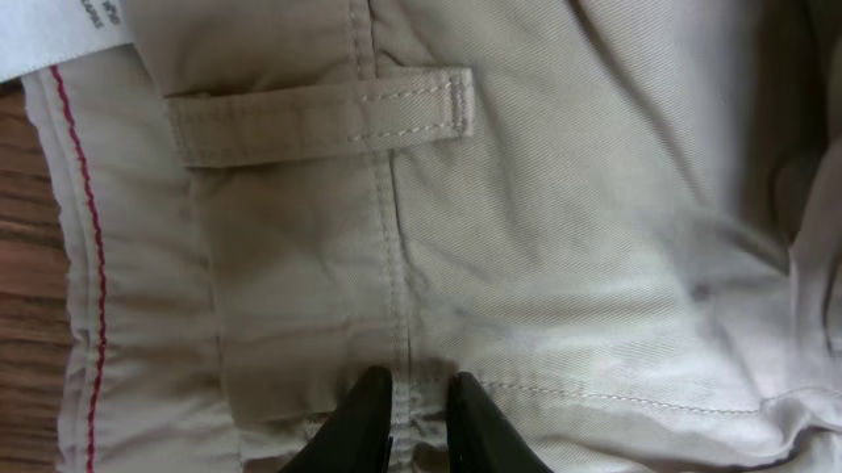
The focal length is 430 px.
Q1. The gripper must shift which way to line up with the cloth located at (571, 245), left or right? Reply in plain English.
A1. Easy: right.

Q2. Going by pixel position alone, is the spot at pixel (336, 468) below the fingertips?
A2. Yes.

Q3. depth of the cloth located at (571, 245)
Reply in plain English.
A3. Somewhere near 9 centimetres.

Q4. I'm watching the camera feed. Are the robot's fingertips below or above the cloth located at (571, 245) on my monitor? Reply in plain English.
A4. In the image, the robot's fingertips are below the cloth located at (571, 245).

